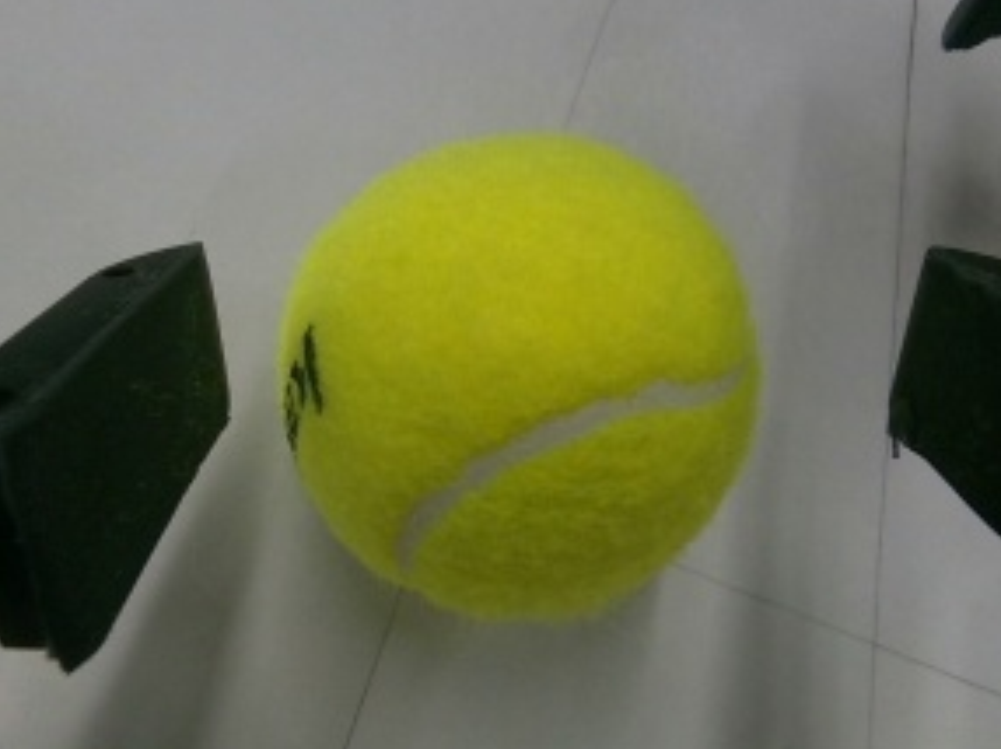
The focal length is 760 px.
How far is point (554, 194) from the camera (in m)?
0.087
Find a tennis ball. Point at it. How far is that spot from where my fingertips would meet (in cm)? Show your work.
Where the fingertips would meet: pixel (543, 313), depth ≈ 10.8 cm
Tennis ball: pixel (523, 369), depth ≈ 8.0 cm
Forward = object depth - fingertip depth = 8.0 - 10.8 = -2.8 cm
Right of the fingertips ≈ -0.3 cm
Down from the fingertips ≈ 0.7 cm
Total distance = √(forward² + right² + down²) = √((-2.8)² + (-0.3)² + 0.7²) = 2.9 cm
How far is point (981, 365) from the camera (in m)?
0.073
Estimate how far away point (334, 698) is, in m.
0.116
